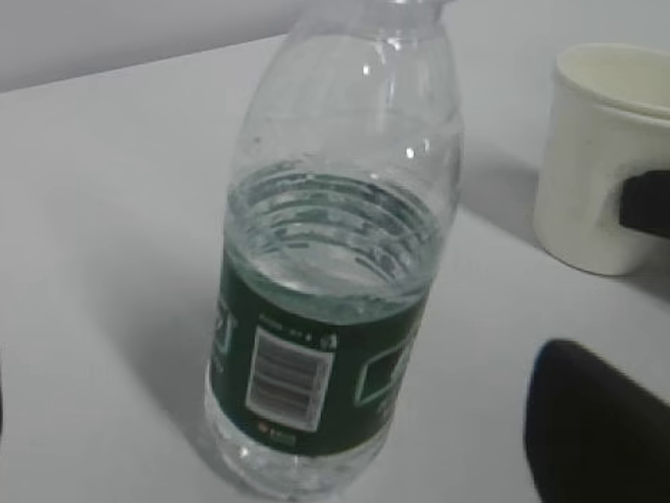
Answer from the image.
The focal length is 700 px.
If I want to set a napkin beside the bottle at 342,195 on the side away from the cup, which side of the bottle at 342,195 is that in the image, right or left?
(A) right (B) left
(B)
To hold on to the cup for as long as possible while panning, which way should the camera go, right or left?
(A) left (B) right
(B)
